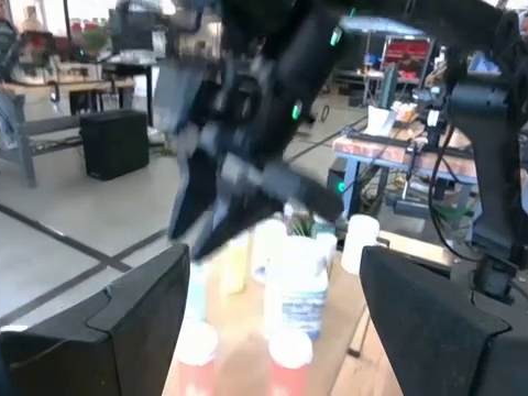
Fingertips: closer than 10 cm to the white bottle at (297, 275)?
No.
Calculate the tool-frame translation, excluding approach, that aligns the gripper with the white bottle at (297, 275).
Right: 2.7 cm; down: 9.7 cm.
